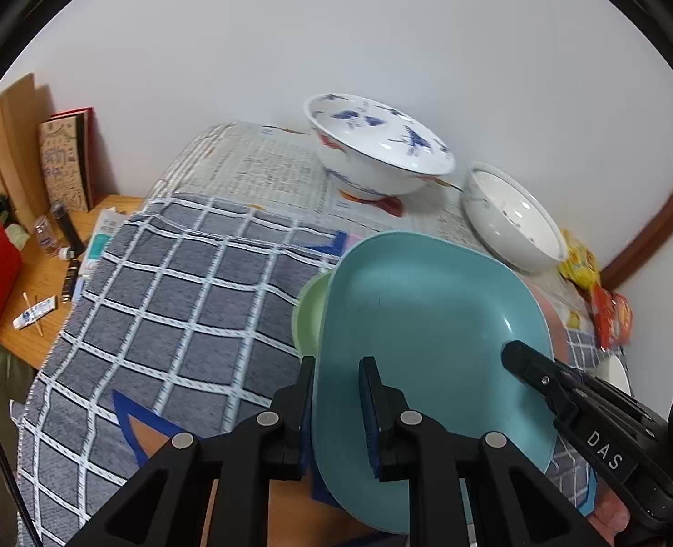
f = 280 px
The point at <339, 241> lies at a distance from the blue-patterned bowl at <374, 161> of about 0.080 m.
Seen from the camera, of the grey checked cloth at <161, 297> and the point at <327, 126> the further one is the point at <327, 126>.
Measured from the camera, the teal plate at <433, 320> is 0.154 m away.
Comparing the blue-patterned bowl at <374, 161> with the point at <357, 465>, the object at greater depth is the blue-patterned bowl at <374, 161>.
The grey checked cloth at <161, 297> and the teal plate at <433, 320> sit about 0.185 m from each other.
